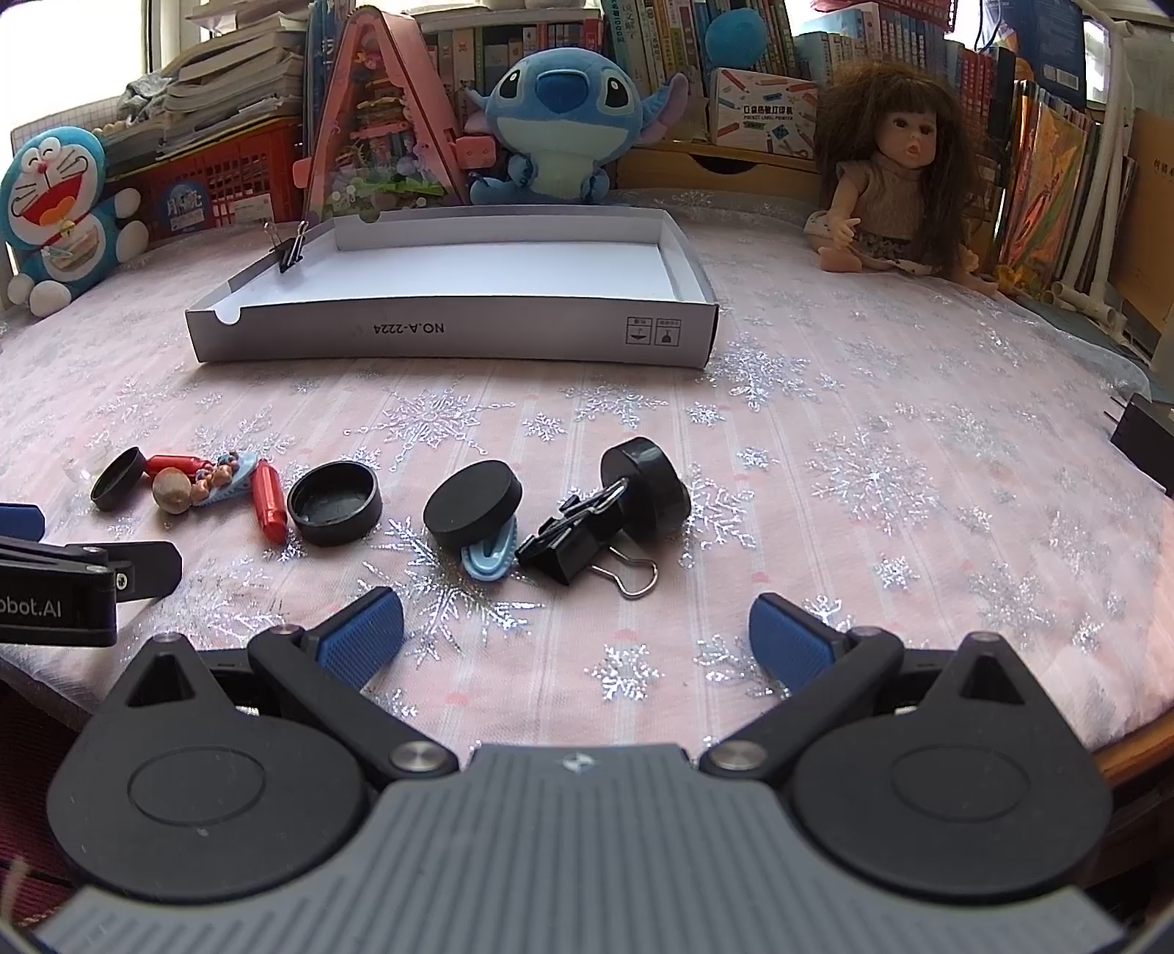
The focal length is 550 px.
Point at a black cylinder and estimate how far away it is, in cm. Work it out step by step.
Location: (643, 475)
Endpoints: (624, 442), (668, 537)
Apparent size = sqrt((668 - 624)**2 + (537 - 442)**2) = 105 px
True size ~ 3.3 cm
Distance = focal length * true size / apparent size = 550 * 3.3 / 105 = 17.3 cm
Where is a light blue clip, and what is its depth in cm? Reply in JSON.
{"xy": [489, 551], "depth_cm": 16.5}
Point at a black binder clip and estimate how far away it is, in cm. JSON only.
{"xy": [568, 540], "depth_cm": 16.2}
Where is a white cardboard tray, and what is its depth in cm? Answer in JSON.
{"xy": [454, 340], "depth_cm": 26.4}
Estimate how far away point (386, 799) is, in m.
0.05
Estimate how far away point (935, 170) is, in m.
0.40
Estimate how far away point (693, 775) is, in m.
0.05
